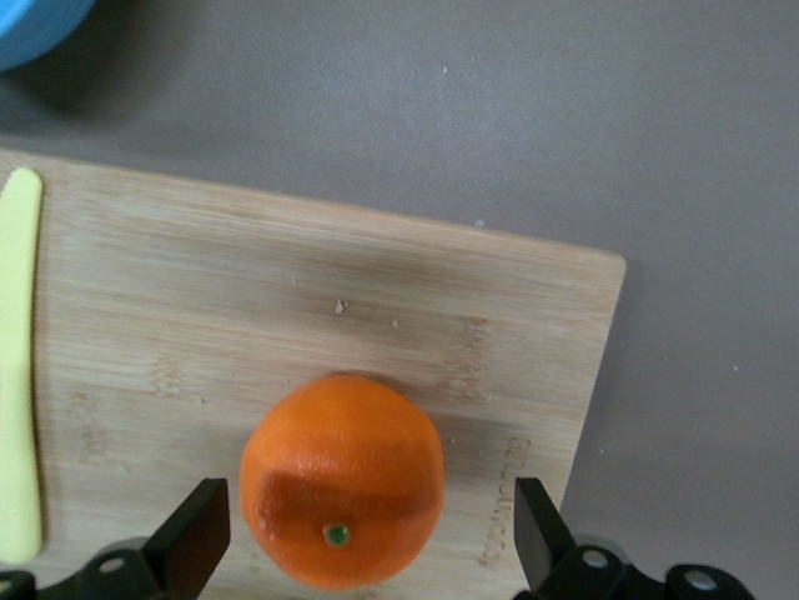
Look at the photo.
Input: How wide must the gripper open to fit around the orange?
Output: around 0.071 m
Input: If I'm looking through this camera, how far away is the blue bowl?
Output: around 0.143 m
